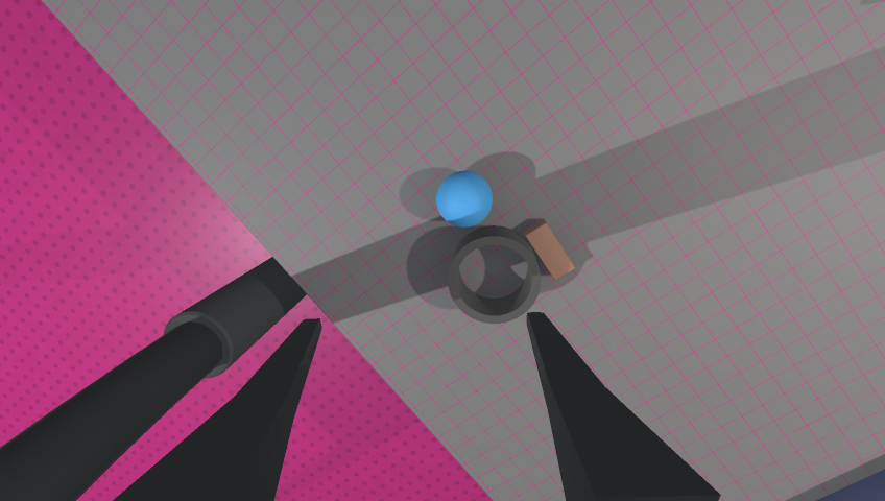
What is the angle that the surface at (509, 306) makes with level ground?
About 89 degrees.
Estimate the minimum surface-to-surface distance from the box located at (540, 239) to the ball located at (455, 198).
About 1.8 inches.
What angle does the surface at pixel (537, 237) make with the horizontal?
About 0 degrees.
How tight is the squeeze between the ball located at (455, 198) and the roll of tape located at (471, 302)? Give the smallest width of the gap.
About 0.4 inches.
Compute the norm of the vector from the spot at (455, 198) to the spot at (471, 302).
About 4.6 inches.
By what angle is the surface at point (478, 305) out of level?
About 90 degrees.
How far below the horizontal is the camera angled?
About 73 degrees.
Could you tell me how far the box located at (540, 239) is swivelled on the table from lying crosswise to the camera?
About 55 degrees.
